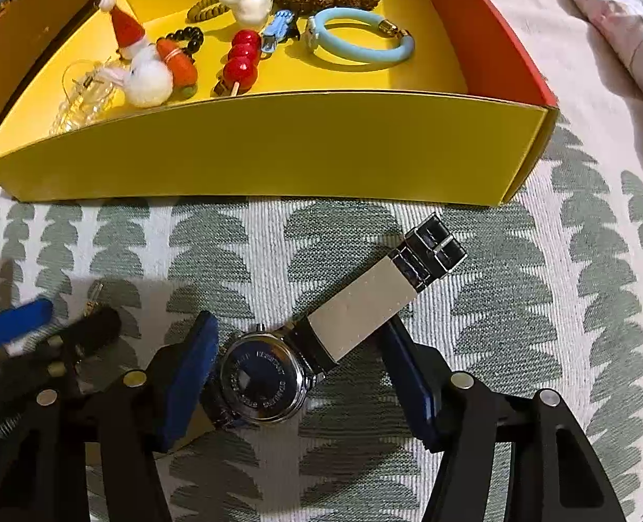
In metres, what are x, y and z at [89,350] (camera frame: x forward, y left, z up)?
(0.115, 0.104, -0.043)

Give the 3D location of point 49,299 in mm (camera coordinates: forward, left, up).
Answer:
(154, 175, -30)

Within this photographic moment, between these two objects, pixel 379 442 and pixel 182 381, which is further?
pixel 379 442

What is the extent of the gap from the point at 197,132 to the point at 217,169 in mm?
22

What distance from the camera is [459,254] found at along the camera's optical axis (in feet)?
0.36

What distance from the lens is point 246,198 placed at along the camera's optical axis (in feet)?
0.47

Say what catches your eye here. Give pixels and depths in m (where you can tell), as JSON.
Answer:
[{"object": "wristwatch", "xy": [263, 381], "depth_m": 0.115}, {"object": "yellow box", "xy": [260, 147], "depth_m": 0.105}, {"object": "blue bracelet", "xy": [359, 42]}]

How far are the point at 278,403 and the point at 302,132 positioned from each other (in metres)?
0.10

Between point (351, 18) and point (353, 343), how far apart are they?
192 millimetres

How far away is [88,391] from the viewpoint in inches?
5.22

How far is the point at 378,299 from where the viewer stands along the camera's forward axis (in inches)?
4.38

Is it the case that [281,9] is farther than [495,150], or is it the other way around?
[281,9]

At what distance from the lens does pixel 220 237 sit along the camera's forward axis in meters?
0.14

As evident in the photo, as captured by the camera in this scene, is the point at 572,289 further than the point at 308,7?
No

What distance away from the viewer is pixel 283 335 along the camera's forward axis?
12.1cm

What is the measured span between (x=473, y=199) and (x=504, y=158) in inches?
1.06

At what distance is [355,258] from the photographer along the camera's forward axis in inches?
4.93

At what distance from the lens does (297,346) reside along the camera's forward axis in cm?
11.7
